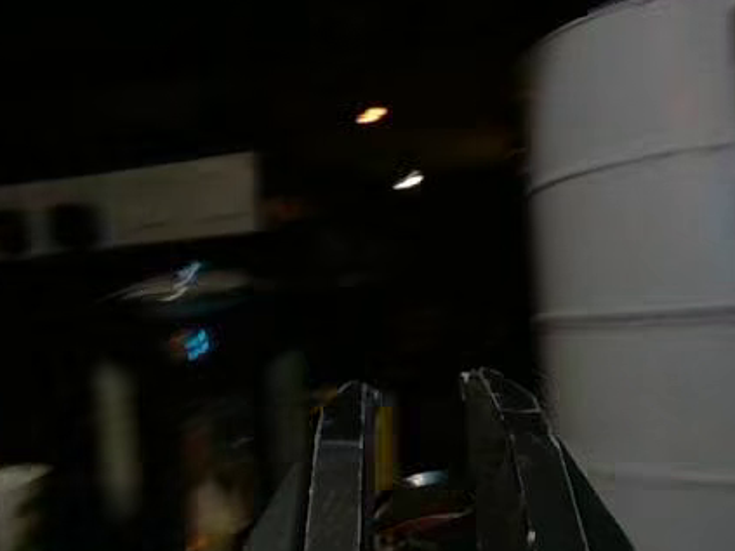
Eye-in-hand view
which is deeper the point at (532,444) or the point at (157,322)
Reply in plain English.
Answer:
Probably the point at (157,322).
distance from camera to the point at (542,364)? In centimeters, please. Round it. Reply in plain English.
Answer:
Roughly 55 centimetres from the viewpoint.
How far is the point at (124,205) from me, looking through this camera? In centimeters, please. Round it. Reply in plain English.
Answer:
Approximately 76 centimetres.
